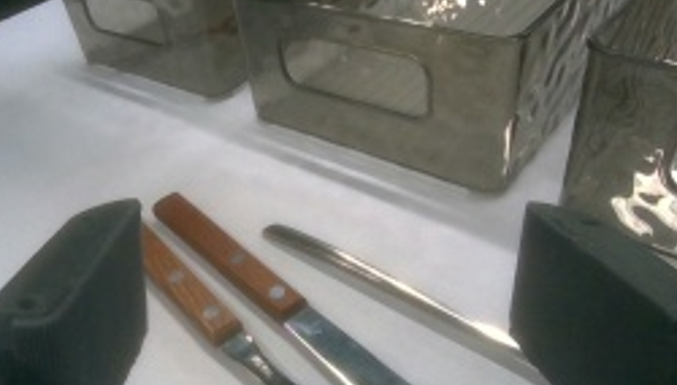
[INFO] point column 47, row 142 observed depth: 34.8 centimetres.
[INFO] point column 361, row 277 observed depth: 24.1 centimetres.
[INFO] point column 556, row 180 observed depth: 27.8 centimetres.
[INFO] point column 180, row 364 observed depth: 21.4 centimetres.
[INFO] point column 659, row 212 observed depth: 22.5 centimetres.
